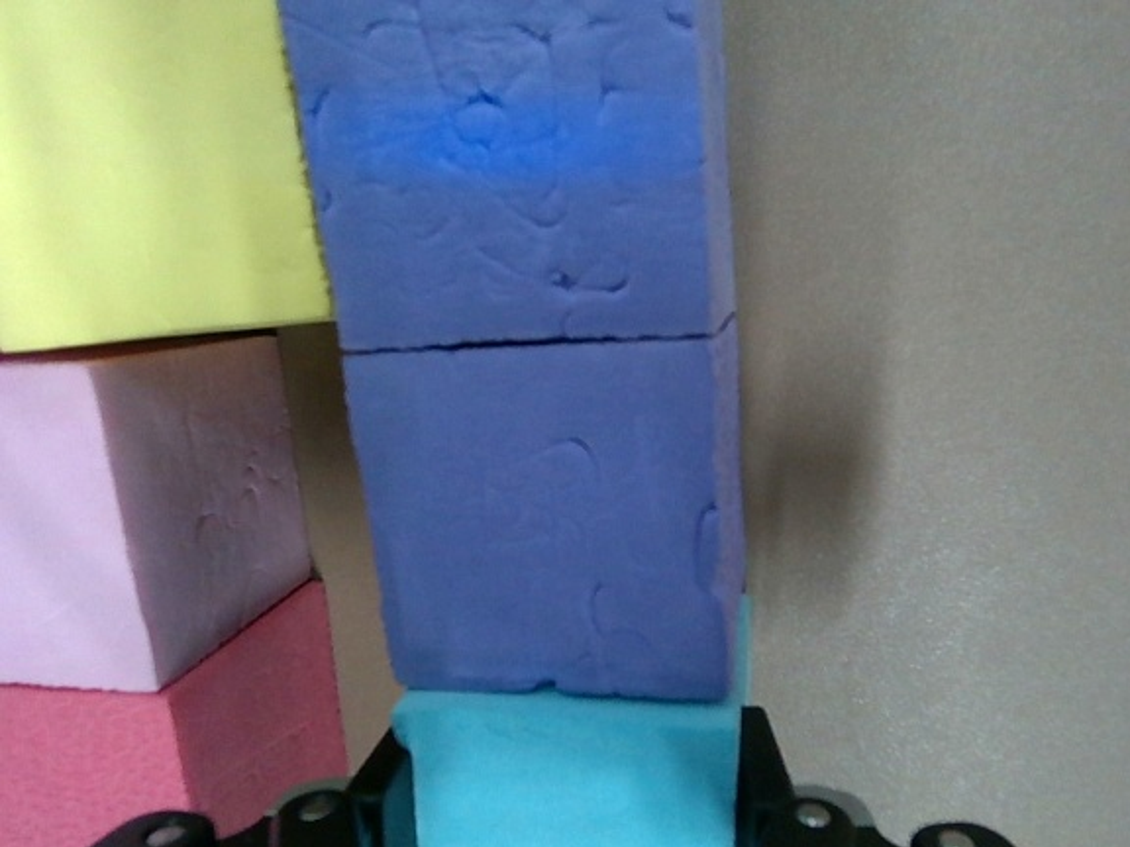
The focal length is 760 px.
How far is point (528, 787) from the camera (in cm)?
13.3
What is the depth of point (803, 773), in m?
0.184
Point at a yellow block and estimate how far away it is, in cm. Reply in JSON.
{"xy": [148, 169], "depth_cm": 11.5}
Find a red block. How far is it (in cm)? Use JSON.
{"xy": [110, 775], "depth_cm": 14.6}
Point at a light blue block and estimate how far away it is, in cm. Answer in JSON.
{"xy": [569, 824], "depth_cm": 13.5}
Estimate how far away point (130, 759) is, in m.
0.144
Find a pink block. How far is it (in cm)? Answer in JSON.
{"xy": [148, 510], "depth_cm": 13.8}
